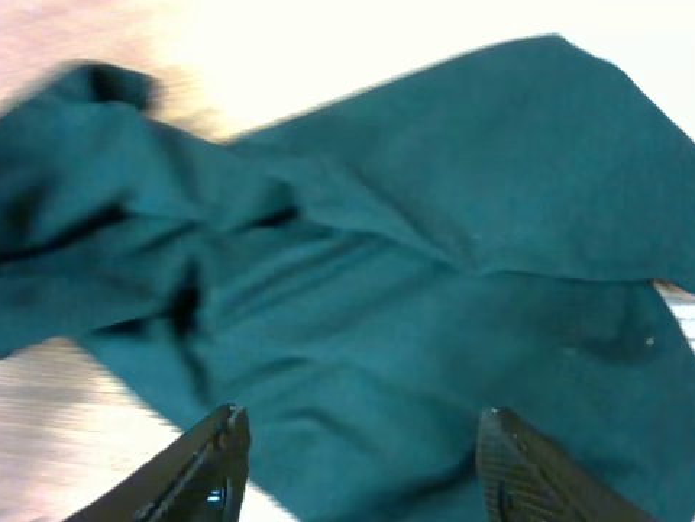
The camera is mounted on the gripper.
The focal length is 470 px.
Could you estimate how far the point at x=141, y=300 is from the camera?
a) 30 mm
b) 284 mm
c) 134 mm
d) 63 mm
b
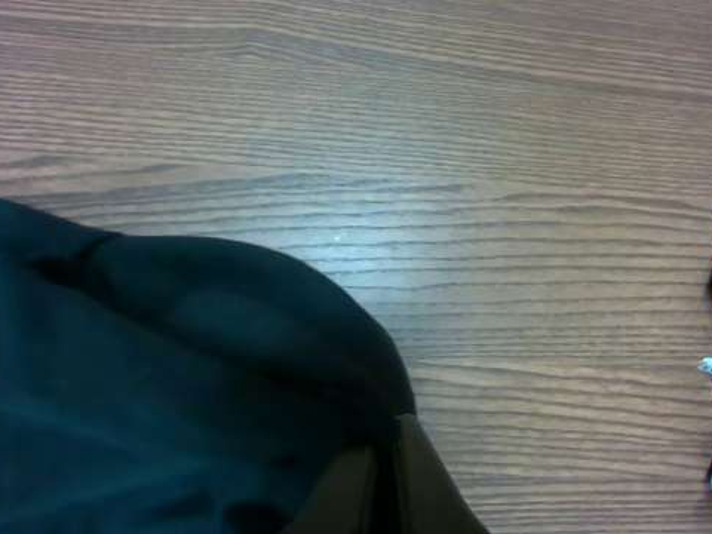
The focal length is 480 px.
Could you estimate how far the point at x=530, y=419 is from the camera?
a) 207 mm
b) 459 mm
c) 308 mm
c
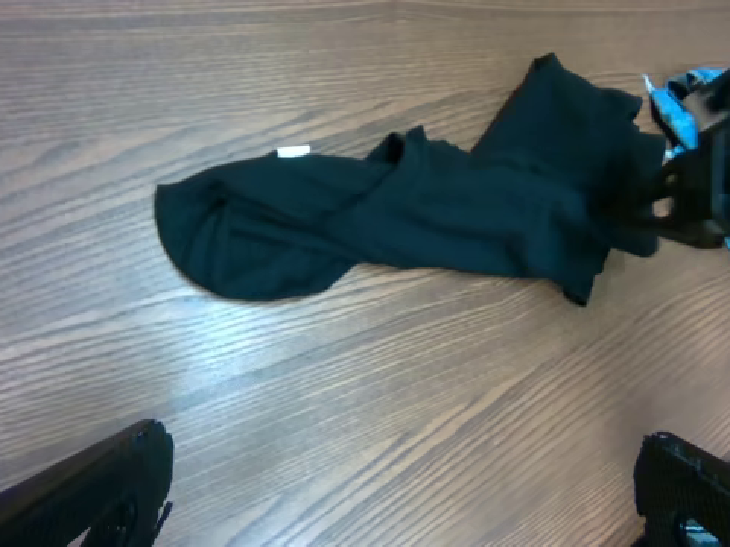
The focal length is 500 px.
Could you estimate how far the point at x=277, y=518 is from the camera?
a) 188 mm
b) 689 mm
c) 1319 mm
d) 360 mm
d
